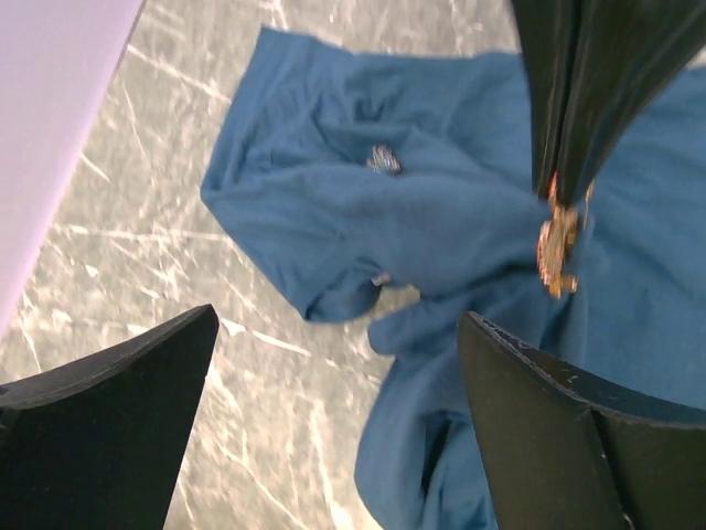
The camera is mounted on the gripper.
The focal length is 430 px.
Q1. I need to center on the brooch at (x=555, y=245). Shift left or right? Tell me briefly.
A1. To grasp the brooch at (x=555, y=245), the jaws have to slide right.

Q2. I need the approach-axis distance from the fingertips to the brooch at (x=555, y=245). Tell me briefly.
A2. The gripper's remaining advance to be level with the brooch at (x=555, y=245) is 2.0 cm.

